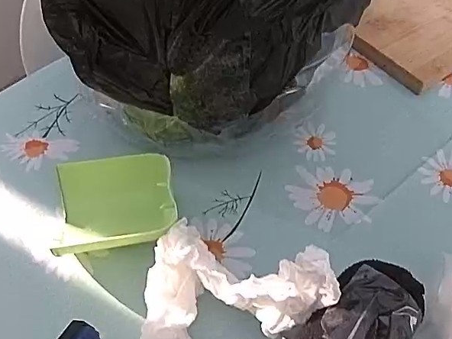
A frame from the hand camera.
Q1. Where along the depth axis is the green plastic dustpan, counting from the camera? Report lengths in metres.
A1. The green plastic dustpan sits about 0.315 meters away.

